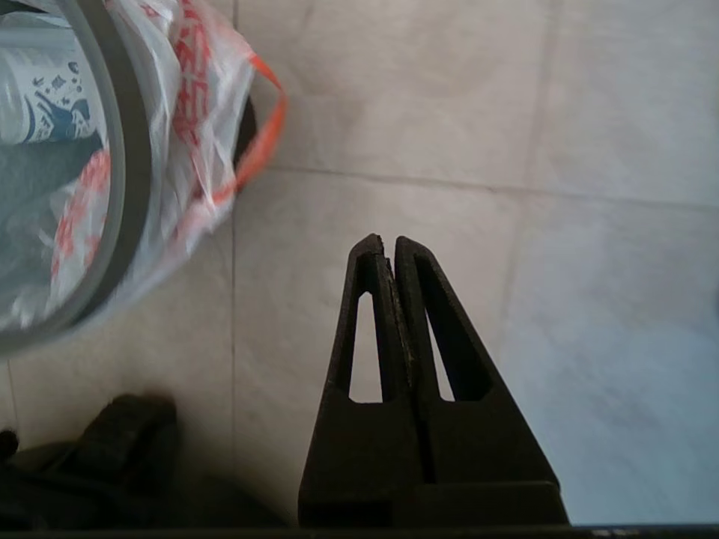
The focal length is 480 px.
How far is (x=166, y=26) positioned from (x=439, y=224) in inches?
12.53

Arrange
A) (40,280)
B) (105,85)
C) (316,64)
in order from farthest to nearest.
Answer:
(316,64) > (40,280) > (105,85)

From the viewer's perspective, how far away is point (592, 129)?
454 mm

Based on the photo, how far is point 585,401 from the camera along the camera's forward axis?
53.2 centimetres

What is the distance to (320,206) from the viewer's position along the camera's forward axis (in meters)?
0.504

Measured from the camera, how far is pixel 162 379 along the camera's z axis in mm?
584

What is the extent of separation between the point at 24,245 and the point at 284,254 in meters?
0.241

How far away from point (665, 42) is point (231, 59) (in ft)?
1.272

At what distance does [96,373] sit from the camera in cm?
59.3

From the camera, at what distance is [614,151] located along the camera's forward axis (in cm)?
45.7

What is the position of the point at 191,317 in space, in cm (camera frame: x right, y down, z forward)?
(-19.5, 5.5, 55.0)

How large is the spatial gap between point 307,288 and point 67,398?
0.361 m

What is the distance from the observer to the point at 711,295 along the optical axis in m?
0.484

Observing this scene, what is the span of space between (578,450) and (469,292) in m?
0.232

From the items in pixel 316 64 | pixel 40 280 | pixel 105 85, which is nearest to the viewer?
pixel 105 85

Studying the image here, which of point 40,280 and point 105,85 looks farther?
point 40,280

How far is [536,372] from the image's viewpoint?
0.528 meters

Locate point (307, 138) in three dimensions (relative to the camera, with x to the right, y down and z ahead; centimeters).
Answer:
(-5.4, -13.3, 48.7)

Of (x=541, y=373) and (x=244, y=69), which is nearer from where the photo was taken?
(x=244, y=69)

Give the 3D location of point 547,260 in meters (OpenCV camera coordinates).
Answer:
(0.191, -0.009, 0.493)

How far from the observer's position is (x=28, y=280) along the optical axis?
13.15 inches

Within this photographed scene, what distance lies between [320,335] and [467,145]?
257mm

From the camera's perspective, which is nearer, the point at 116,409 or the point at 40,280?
the point at 40,280
